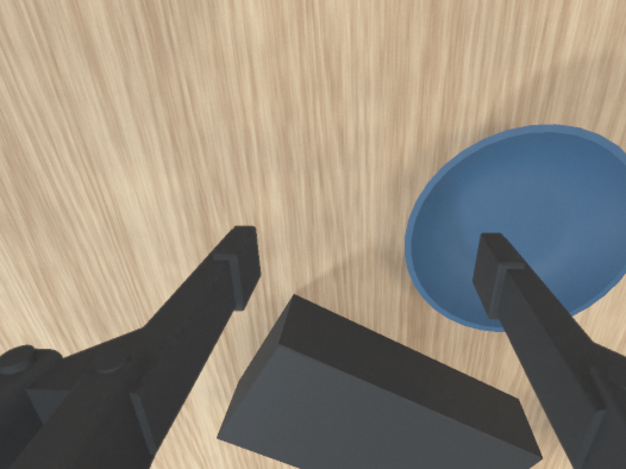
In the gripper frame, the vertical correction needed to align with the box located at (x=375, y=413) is 4.4 inches down.
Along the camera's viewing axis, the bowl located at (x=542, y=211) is 6.6 inches out.
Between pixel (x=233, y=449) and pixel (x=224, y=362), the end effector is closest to pixel (x=224, y=362).
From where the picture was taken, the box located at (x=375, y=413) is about 7.2 inches away.
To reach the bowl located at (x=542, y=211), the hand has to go right.
